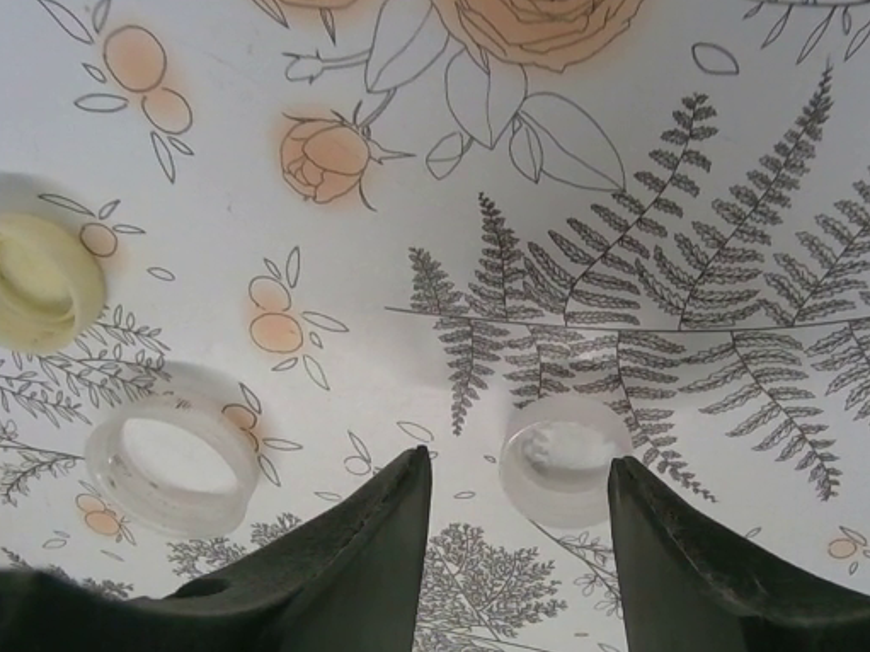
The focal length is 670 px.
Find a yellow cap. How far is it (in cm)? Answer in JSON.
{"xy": [38, 283], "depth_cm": 15.4}
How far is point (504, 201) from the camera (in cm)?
13.7
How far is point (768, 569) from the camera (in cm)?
8.2
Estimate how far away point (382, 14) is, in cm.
12.0
